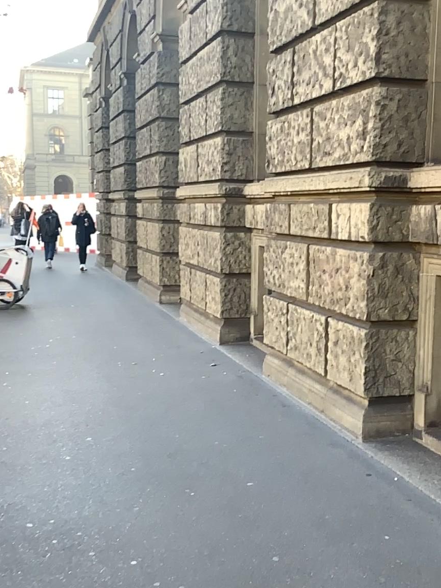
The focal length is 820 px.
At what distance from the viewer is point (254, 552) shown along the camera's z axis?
3.57m

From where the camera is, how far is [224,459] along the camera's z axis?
4.93m

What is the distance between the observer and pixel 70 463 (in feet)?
15.7

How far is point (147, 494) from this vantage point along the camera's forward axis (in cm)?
431

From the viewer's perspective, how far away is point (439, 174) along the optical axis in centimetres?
473

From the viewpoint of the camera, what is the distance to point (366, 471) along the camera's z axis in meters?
4.78

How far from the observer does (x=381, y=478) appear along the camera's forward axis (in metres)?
4.62
